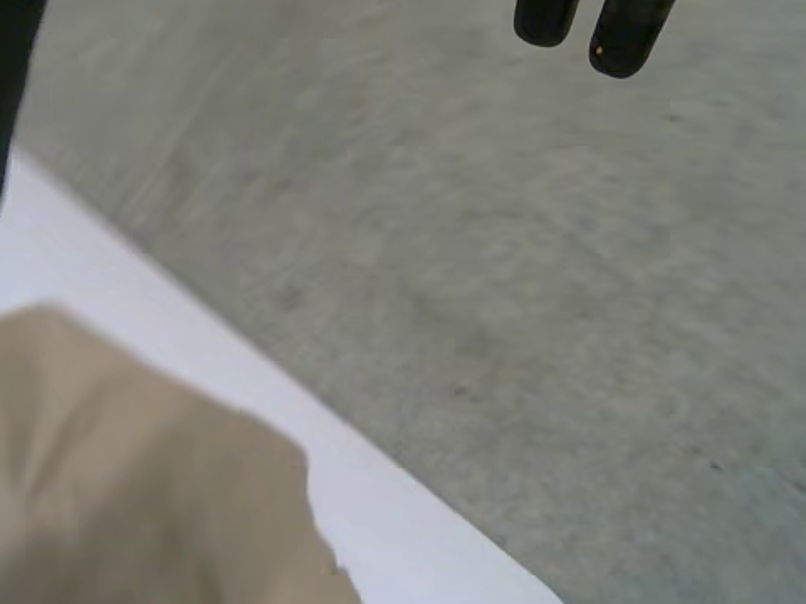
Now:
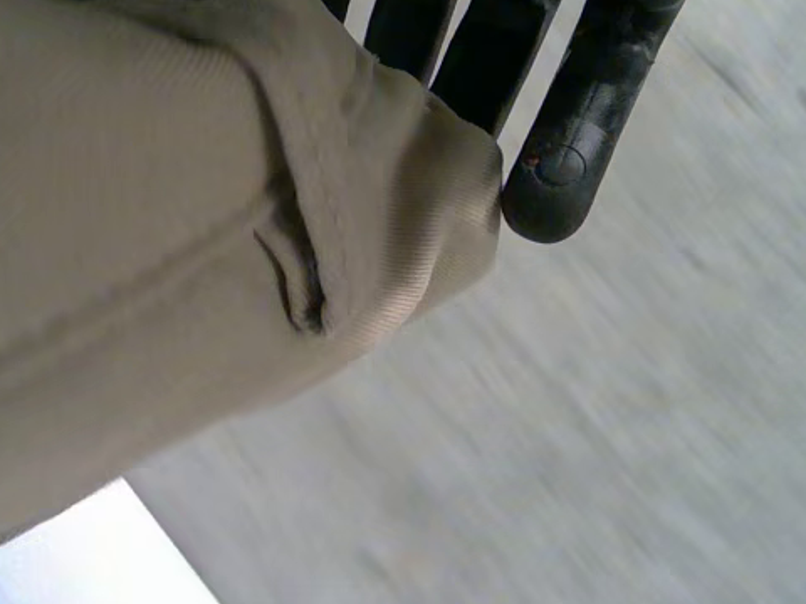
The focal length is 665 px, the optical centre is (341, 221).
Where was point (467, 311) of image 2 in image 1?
[495, 198]
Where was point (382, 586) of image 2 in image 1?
[471, 404]
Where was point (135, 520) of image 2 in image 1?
[289, 390]
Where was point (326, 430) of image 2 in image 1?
[408, 305]
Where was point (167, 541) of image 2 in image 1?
[314, 400]
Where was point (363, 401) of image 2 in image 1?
[430, 280]
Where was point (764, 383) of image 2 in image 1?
[745, 206]
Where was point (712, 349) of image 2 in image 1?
[698, 188]
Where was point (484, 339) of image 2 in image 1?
[512, 217]
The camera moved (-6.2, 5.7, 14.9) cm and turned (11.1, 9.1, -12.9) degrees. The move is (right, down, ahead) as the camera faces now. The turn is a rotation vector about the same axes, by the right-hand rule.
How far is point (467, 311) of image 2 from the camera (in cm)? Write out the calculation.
Same point in image 1: (495, 198)
Lens distortion: small
Without the rotation = (495, 198) rotated by (-11.1, -9.1, 12.9) degrees = (376, 349)
Disparity in x = 376 - 467 = -91 px
Pixels from centre = 376 - 341 = 35 px
Depth = (focal length × move right - pixels from centre × move ahead) / disparity = (665 × (-6.2) - 35 × 14.9) / (-91) = (-4123 - 521.5) / (-91) = -4644.5 / (-91) = 51.0 cm
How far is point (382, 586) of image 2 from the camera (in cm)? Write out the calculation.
Same point in image 1: (471, 404)
Lens distortion: small
Without the rotation = (471, 404) rotated by (-11.1, -9.1, 12.9) degrees = (308, 563)
Disparity in x = 308 - 382 = -74 px
Pixels from centre = 308 - 341 = -33 px
Depth = (focal length × move right - pixels from centre × move ahead) / disparity = (665 × (-6.2) - (-33) × 14.9) / (-74) = (-4123 - (-491.7)) / (-74) = -3631.3 / (-74) = 49.1 cm
